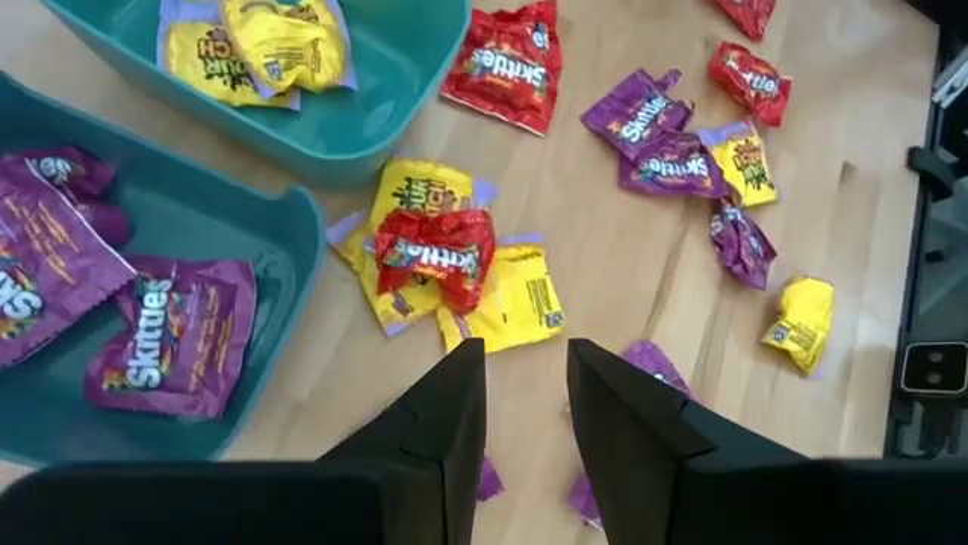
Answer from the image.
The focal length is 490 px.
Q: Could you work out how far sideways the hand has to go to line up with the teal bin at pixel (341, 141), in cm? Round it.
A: left: 11cm
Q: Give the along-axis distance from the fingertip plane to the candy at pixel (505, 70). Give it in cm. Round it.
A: roughly 28cm
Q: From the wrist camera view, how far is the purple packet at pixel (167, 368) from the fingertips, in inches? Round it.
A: roughly 9in
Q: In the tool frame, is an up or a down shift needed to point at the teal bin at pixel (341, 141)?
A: up
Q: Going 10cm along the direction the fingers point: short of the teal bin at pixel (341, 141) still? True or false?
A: true
